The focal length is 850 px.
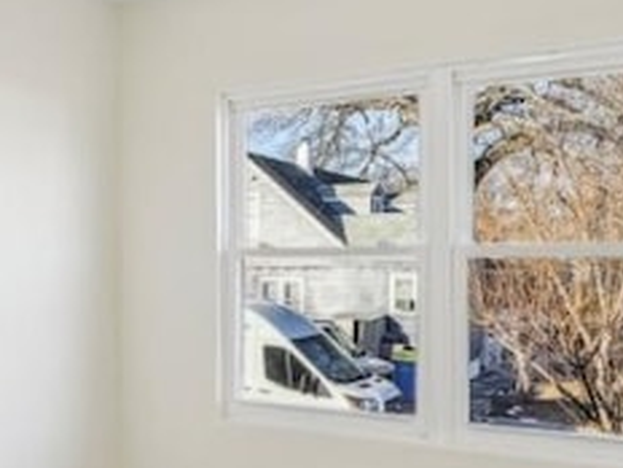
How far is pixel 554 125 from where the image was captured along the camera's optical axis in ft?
10.0

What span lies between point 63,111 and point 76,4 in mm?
477

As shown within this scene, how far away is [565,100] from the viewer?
3035mm

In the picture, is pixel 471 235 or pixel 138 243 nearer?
pixel 471 235

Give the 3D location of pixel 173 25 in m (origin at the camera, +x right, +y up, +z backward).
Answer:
(-0.61, 0.90, -3.69)

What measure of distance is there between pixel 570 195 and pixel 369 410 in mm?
1100

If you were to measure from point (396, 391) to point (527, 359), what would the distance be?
1.69 feet

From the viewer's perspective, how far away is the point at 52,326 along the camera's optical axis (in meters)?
3.42

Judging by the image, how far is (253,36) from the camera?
3497 mm

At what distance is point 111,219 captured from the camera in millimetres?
3776

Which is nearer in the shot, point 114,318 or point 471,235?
point 471,235

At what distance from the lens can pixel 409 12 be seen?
319cm

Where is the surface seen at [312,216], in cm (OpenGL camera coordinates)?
(-1, 7, -352)

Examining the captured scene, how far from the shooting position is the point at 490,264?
10.2 ft

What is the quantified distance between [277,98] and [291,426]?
1332 mm

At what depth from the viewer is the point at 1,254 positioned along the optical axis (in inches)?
126

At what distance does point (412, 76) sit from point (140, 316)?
156 centimetres

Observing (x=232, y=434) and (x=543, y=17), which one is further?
(x=232, y=434)

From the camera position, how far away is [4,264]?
3.20 metres

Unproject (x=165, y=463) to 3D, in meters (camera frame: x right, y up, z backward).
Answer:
(-0.65, -1.01, -3.66)

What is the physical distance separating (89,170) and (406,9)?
4.86ft
